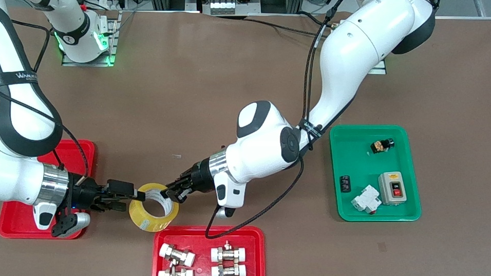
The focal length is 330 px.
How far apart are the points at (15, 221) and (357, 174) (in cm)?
112.6
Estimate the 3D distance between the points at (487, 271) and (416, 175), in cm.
35.1
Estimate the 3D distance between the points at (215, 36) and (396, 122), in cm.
74.1
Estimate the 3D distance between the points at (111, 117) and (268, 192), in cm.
61.7
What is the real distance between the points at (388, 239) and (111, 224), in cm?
87.9
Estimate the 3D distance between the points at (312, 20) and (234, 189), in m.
0.967
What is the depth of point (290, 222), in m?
1.076
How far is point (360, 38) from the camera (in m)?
0.630
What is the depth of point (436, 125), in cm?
118.3
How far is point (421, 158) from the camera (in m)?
1.141
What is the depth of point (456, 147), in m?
1.161
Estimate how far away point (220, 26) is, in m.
1.313
